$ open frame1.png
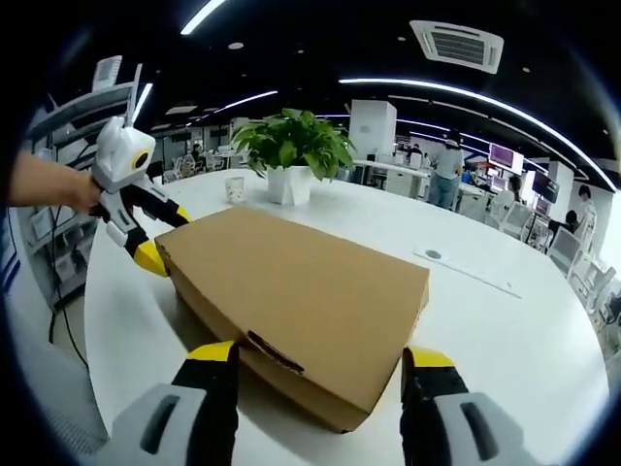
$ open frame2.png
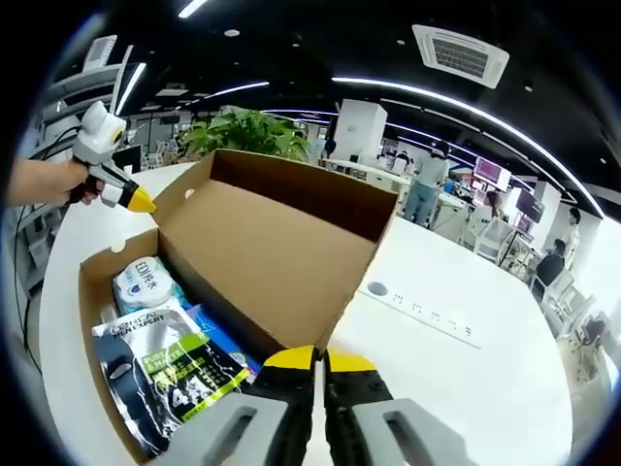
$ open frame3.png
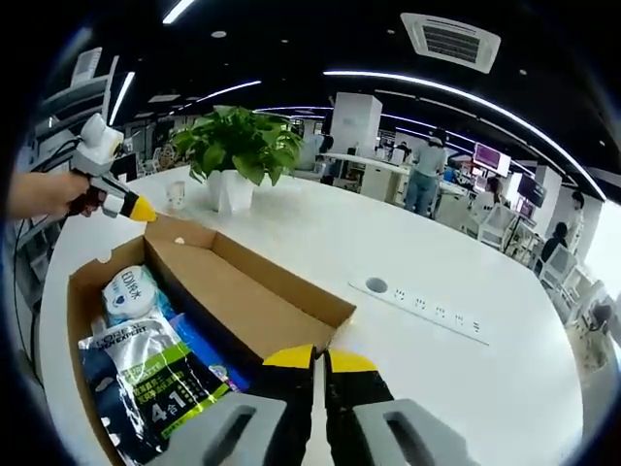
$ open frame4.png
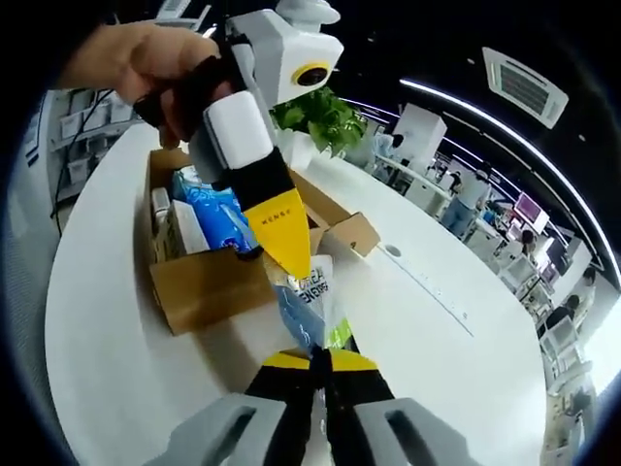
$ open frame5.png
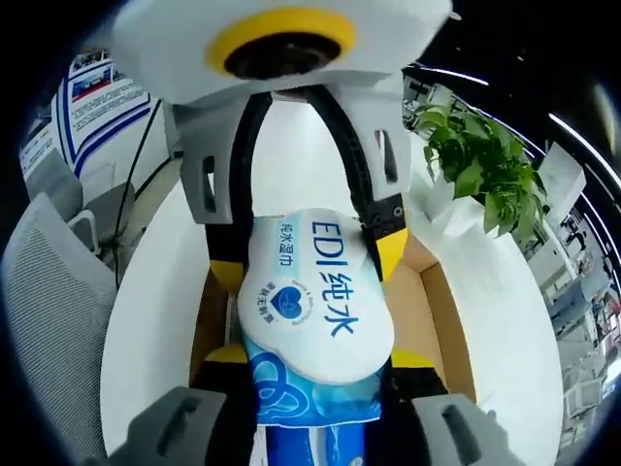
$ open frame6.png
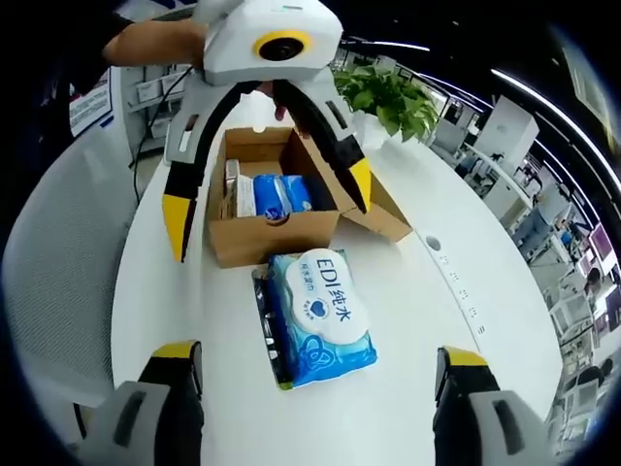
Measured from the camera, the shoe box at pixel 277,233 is 0.2 meters away.
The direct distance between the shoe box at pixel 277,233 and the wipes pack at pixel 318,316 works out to 0.1 meters.
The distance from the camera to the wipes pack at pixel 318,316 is 0.2 meters.
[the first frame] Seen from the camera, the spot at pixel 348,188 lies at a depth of 0.9 meters.
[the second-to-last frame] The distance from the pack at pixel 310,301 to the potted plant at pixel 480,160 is 0.4 meters.
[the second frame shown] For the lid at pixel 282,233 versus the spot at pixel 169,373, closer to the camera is the spot at pixel 169,373.
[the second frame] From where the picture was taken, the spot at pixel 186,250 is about 0.2 meters away.
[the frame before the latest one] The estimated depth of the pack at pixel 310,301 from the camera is 0.1 meters.
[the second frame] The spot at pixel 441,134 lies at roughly 4.5 meters from the camera.
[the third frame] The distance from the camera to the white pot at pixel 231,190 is 0.5 meters.
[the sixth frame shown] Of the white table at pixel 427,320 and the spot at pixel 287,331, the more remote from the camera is the white table at pixel 427,320.
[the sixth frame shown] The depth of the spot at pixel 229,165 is 0.4 meters.
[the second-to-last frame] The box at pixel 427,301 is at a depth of 0.3 meters.
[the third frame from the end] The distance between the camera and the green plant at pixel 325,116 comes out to 0.5 meters.
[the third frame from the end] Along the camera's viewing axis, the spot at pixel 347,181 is 0.7 meters out.
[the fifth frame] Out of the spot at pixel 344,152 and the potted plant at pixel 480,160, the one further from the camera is the potted plant at pixel 480,160.
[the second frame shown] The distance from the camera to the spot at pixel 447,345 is 0.3 meters.
